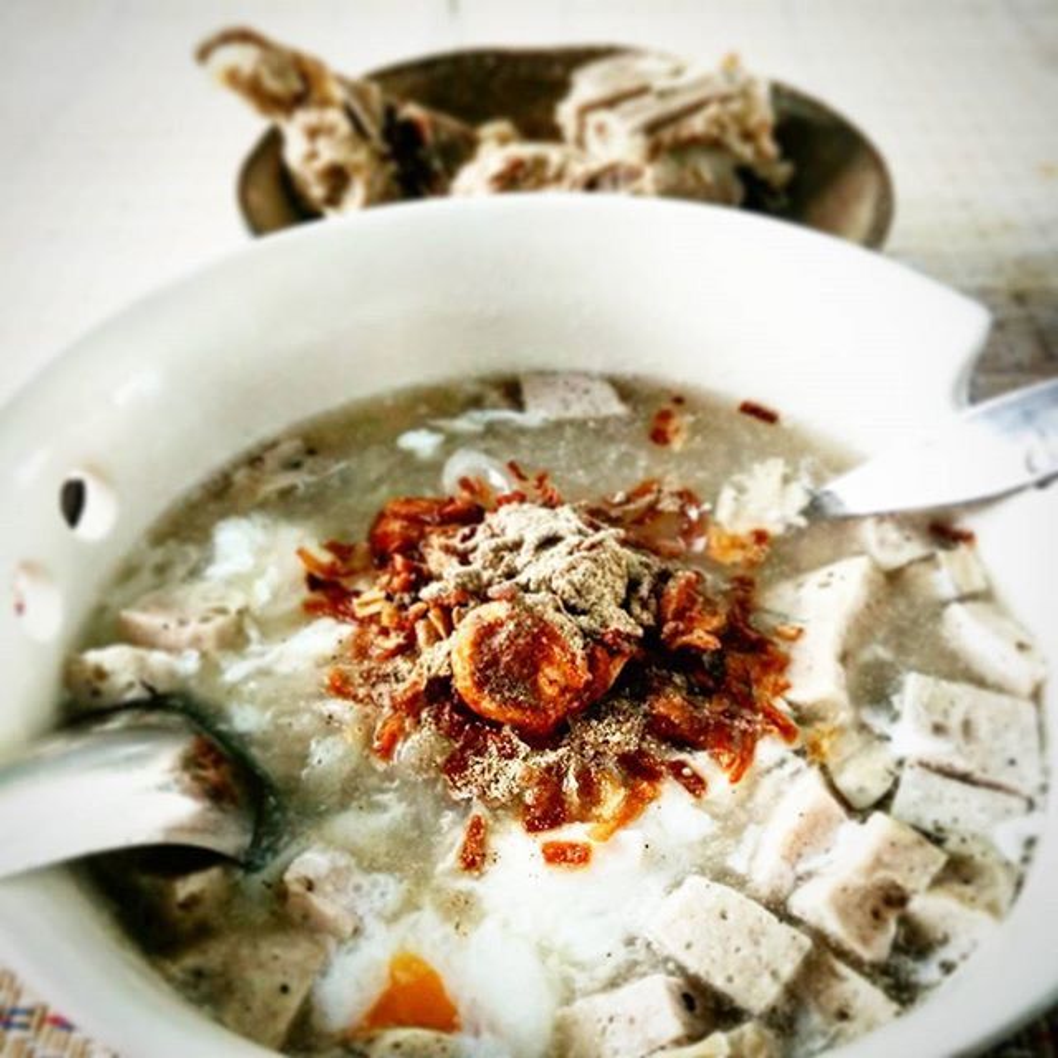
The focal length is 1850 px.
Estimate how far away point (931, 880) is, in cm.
25.0
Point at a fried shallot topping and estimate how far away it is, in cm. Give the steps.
Pixel: (554, 645)
Endpoints: (306, 605), (782, 685)
Size in pixels = √((782 - 306)² + (685 - 605)²) = 483 px
Actual size ≈ 7.1 cm
Depth = focal length × actual size / size in pixels = 1850 × 7.1 / 483 = 27.2 cm
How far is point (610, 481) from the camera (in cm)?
31.6
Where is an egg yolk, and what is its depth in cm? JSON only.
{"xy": [412, 999], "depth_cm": 24.6}
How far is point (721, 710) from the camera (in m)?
0.271
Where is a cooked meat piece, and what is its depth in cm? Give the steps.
Pixel: (252, 977)
Endpoints: (162, 971), (314, 979)
Size in pixels = √((314 - 162)² + (979 - 971)²) = 152 px
Actual size ≈ 2.0 cm
Depth = focal length × actual size / size in pixels = 1850 × 2.0 / 152 = 24.3 cm
